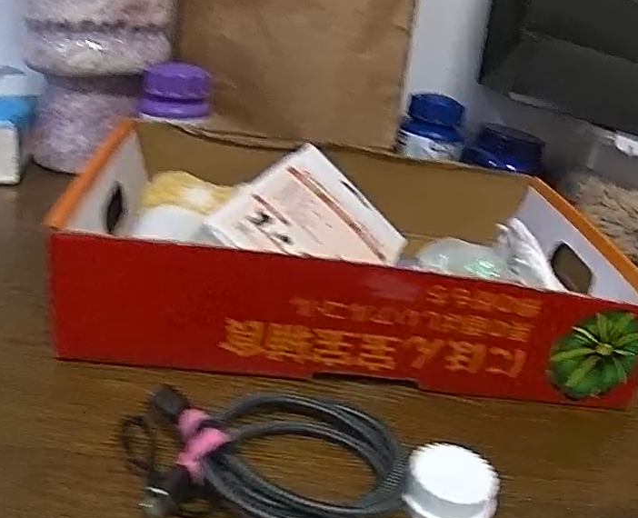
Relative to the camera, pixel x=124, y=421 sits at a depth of 29.2 centimeters.
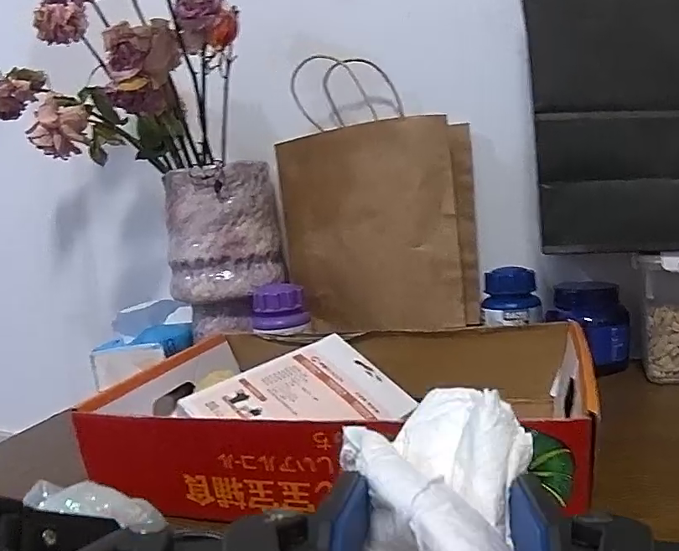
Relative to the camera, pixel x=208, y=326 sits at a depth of 69.6 centimeters.
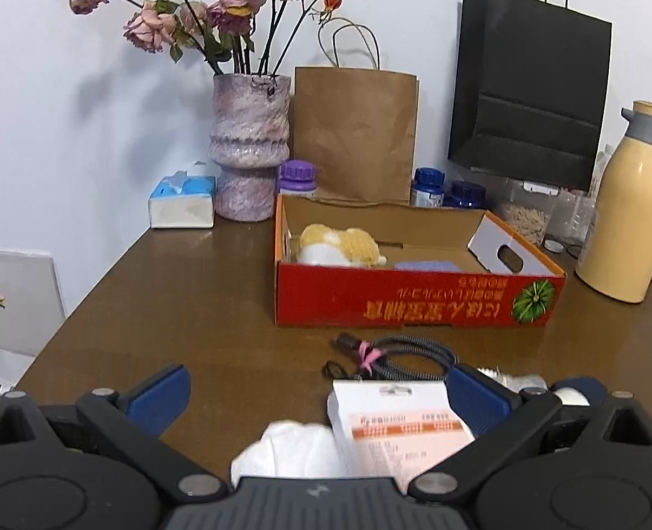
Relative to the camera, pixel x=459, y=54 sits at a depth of 63.8 centimeters.
